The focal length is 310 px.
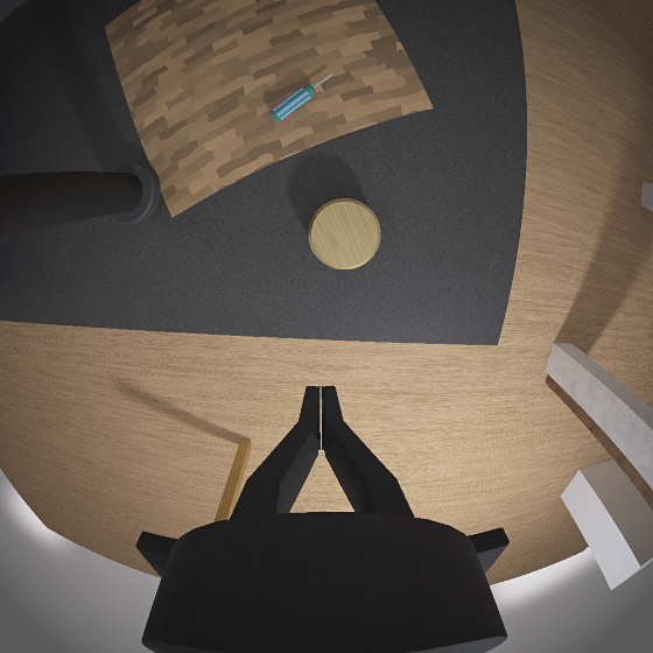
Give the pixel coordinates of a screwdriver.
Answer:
(295, 100)

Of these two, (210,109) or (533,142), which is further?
(533,142)

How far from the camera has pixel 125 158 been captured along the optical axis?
1.069 ft

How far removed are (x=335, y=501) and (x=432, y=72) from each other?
2.086 meters

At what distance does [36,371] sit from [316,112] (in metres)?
2.396

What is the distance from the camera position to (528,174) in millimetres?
1007

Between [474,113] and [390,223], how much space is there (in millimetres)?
200

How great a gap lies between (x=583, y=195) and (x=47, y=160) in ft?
6.205

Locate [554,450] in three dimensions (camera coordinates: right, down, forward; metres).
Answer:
(1.632, 0.889, 1.639)

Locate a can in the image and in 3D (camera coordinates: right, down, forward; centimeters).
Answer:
(344,233), at (2.1, -10.6, 34.0)

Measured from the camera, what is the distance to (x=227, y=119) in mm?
314

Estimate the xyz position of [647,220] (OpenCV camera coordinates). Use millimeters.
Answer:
(1902, -625, 1007)

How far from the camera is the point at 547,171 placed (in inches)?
39.09

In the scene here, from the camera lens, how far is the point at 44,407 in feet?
5.179

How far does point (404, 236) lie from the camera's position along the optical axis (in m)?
0.373

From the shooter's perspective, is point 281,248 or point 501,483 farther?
point 501,483

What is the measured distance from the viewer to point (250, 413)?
1481 millimetres

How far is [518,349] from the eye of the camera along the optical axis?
1327 mm

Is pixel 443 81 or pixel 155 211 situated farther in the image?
pixel 155 211
